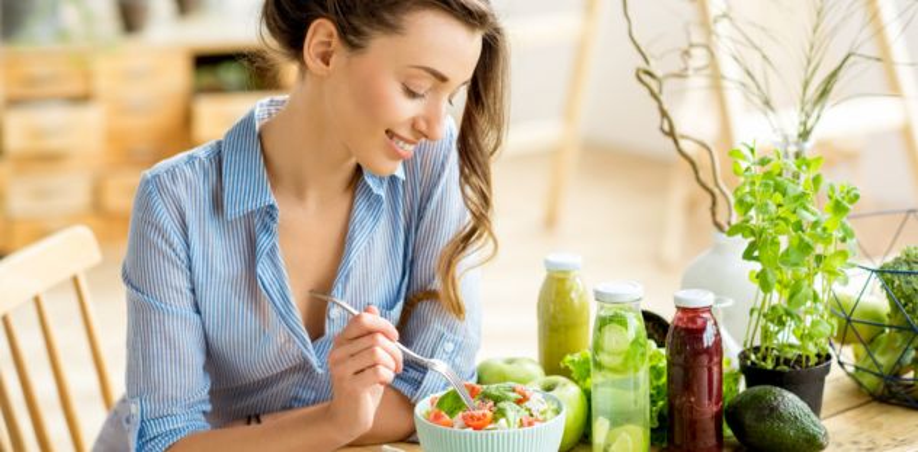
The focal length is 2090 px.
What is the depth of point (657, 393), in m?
2.244
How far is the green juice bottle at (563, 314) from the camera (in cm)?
239.7
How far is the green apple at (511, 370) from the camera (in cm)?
234.4
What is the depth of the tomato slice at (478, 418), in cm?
211.4
